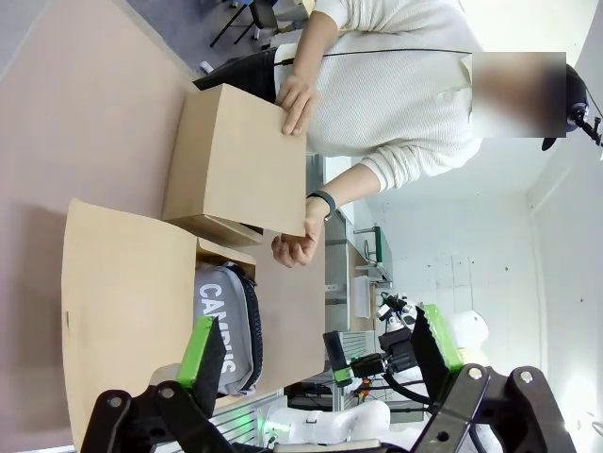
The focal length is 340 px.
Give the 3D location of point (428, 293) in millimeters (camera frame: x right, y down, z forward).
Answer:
(1319, 649, 3355)

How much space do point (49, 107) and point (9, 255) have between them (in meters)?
0.18

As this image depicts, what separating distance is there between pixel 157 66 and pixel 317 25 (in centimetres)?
39.1

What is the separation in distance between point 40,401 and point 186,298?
0.757ft

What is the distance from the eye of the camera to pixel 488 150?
9.200 feet

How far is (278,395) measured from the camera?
1101mm

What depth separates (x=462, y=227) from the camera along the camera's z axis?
344.3 centimetres

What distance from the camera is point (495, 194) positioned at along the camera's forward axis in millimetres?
3379

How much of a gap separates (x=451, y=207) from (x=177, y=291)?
3.67m

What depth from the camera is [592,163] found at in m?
1.92

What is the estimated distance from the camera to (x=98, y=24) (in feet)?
1.20

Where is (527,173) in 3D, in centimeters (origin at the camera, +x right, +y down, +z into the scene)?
(233.0, -60.2, 296.1)

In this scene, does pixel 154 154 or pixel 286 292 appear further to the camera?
pixel 286 292

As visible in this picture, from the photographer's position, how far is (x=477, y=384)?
0.278 feet

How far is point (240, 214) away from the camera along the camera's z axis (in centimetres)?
55.3

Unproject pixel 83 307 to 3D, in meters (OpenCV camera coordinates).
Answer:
(-0.204, 0.071, 0.269)

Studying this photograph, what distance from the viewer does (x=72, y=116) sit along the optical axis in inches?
13.52

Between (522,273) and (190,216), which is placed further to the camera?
(522,273)

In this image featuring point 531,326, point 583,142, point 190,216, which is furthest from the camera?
point 531,326

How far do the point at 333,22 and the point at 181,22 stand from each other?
154.7cm

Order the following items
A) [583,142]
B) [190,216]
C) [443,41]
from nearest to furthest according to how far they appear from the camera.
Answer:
[190,216] < [443,41] < [583,142]

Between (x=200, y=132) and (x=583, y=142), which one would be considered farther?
(x=583, y=142)

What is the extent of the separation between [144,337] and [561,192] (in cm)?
340.5
